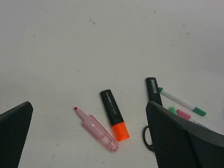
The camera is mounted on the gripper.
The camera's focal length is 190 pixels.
Where is the pink highlighter at pixel 98,127 left-right relative to the gripper fingers, and how far? No need to be exact.
Right 0.01 m.
What's the along-axis gap between the gripper tips and the pink highlighter at pixel 98,127? No need to be exact.
~0.10 m.
